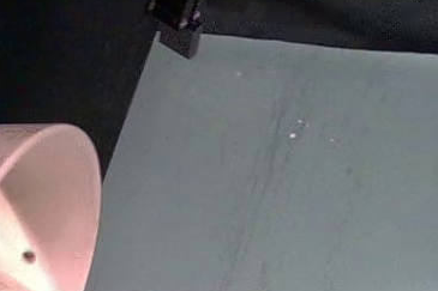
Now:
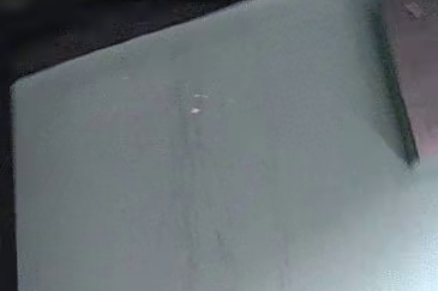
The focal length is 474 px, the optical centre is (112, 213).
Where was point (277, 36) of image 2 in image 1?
[403, 99]
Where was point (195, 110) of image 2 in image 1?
[291, 134]
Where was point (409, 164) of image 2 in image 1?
out of view
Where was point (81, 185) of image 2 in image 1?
[151, 158]
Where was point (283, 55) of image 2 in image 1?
[400, 120]
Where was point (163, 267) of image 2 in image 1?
[198, 270]
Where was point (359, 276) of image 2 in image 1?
out of view
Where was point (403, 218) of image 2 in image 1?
out of view
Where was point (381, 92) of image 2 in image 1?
out of view
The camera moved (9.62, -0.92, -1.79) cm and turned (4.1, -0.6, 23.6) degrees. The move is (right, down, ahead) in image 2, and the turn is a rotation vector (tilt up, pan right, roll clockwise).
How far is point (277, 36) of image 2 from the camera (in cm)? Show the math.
Match in image 1: (403, 99)
Lens distortion: small
Without the rotation = (403, 99) rotated by (-4.1, 0.6, -23.6) degrees = (341, 27)
Disparity in x = 341 − 277 = 64 px
Pixels from centre = 341 − 112 = 229 px
Depth = (focal length × move right − pixels from centre × move ahead) / disparity = (474 × 9.62 − 229 × (-1.79)) / 64 = (4559.88 − (-409.91)) / 64 = 4969.79 / 64 = 77.7 cm
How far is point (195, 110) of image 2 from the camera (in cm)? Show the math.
Match in image 1: (291, 134)
Lens distortion: small
Without the rotation = (291, 134) rotated by (-4.1, 0.6, -23.6) degrees = (255, 102)
Disparity in x = 255 − 195 = 60 px
Pixels from centre = 255 − 112 = 143 px
Depth = (focal length × move right − pixels from centre × move ahead) / disparity = (474 × 9.62 − 143 × (-1.79)) / 60 = (4559.88 − (-255.97)) / 60 = 4815.85 / 60 = 80.3 cm
